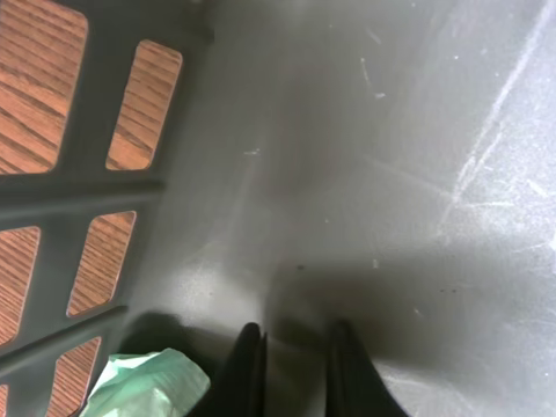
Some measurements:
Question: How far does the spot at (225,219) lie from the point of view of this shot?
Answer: The range from the camera to the spot at (225,219) is 104 mm.

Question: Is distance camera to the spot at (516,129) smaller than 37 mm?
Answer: no

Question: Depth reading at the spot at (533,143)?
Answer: The estimated depth of the spot at (533,143) from the camera is 79 mm.

